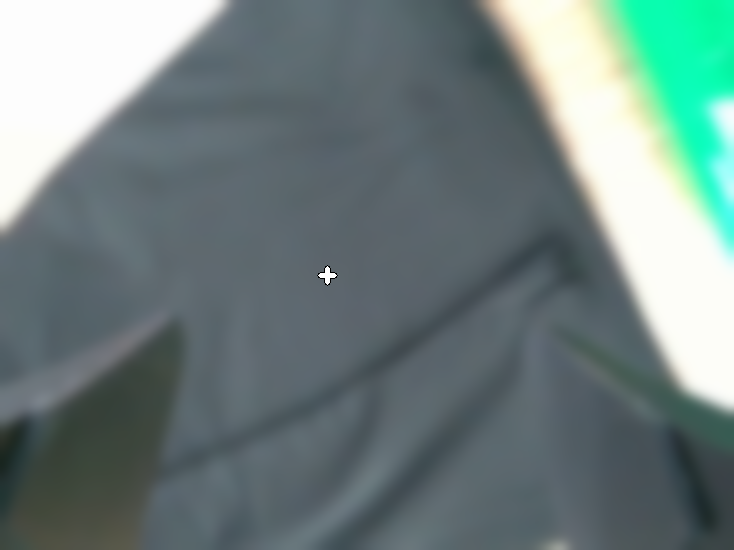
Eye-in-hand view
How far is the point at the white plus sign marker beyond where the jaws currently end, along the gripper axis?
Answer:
The fingertips would come level with the point at the white plus sign marker after a forward move of 11.8 centimeters.
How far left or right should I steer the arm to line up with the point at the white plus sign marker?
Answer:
Taken left-right from the claw, the point at the white plus sign marker is located 1.5 centimeters left.
